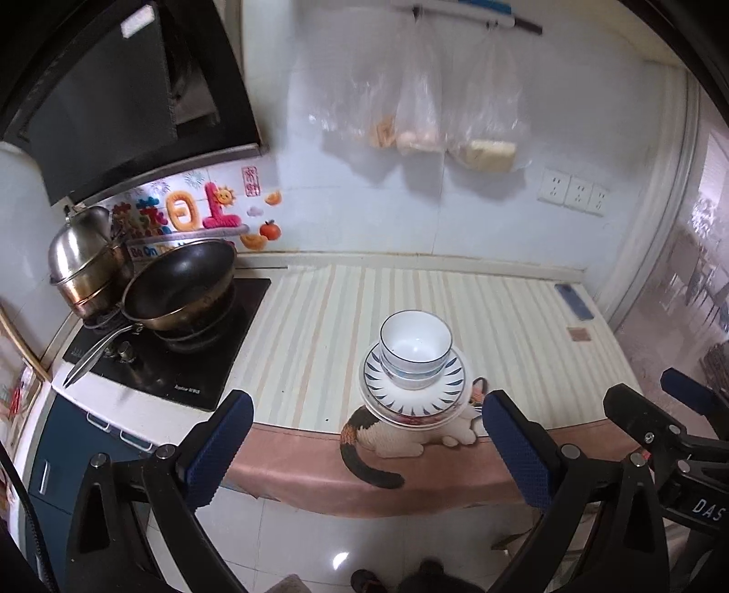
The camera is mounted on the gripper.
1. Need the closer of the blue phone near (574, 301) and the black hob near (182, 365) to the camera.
That would be the black hob.
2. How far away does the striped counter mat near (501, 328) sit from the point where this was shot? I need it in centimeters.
The depth is 60.9 centimeters.
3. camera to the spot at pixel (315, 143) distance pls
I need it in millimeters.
It's roughly 550 millimeters from the lens.
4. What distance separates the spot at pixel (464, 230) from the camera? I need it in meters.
0.687 meters.
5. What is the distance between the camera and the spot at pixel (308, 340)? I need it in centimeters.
Depth: 58.9 centimeters.
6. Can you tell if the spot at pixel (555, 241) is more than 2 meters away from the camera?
No
